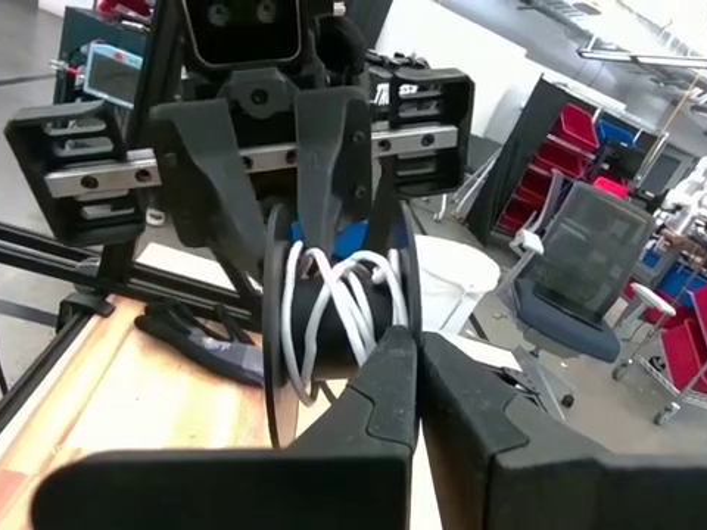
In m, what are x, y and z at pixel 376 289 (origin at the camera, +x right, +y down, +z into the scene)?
(0.006, 0.006, 0.128)

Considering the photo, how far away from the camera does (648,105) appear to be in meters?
5.02

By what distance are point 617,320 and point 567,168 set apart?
238.3 cm

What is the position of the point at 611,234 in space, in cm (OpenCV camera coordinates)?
(129.8, -15.2, 233.7)

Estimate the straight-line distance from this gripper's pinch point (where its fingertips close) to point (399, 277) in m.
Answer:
0.02

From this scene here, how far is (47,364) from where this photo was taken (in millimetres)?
542

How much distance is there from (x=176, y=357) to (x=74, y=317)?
0.14m

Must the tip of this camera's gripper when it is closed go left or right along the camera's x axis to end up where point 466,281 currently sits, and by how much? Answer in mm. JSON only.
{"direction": "right", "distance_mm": 429}

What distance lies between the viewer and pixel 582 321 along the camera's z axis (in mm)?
2212

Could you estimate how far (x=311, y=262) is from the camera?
13.4 cm

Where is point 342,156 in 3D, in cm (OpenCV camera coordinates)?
(-0.4, -4.1, 18.0)

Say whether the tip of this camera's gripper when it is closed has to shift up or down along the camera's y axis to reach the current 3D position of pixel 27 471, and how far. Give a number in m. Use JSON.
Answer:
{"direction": "down", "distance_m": 0.164}

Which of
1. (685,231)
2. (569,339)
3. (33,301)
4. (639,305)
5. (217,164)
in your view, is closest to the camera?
(217,164)

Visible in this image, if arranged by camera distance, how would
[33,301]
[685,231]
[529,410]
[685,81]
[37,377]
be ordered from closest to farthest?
[529,410]
[37,377]
[33,301]
[685,231]
[685,81]

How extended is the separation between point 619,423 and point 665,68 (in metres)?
4.08

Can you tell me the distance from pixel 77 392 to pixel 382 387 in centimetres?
55.2

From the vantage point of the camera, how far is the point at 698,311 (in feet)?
9.22

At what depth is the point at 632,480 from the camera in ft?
0.11

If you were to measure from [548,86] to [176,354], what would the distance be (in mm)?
4602

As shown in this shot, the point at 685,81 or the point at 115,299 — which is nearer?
the point at 115,299

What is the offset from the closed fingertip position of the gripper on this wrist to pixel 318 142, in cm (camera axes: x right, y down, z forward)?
(-2.7, -6.4, 6.6)

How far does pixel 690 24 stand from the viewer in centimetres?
441.3

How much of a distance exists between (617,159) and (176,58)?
183.95 inches

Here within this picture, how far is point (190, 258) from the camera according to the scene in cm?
84.6

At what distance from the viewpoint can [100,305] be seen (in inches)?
25.68

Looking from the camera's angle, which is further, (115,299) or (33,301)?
(33,301)

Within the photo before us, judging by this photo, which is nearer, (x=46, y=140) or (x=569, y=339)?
(x=46, y=140)
